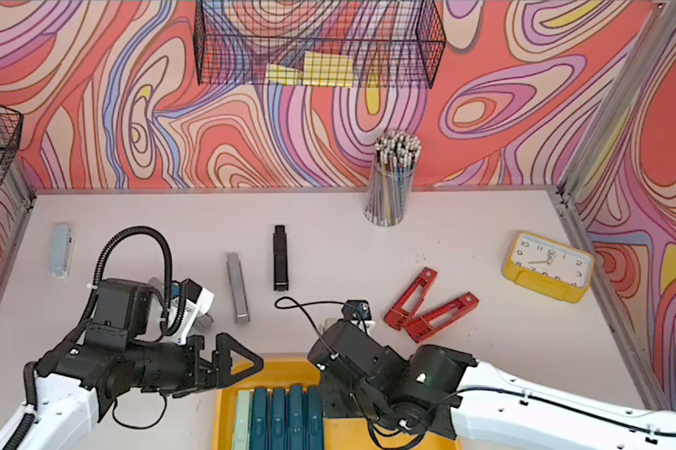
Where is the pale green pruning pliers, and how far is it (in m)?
(242, 402), 0.899 m
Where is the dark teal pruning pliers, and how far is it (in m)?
(258, 400), 0.899 m
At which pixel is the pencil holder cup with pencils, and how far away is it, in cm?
(397, 153), 103.8 cm
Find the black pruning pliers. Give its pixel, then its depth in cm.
(281, 284), 104.5 cm
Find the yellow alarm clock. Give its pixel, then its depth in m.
(541, 265), 1.071 m
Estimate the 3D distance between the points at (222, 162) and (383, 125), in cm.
34.2
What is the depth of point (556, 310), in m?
1.052
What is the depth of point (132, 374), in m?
0.635
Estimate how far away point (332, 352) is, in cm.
60.5
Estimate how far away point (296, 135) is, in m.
1.174
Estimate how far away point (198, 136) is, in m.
1.168
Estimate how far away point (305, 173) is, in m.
1.246
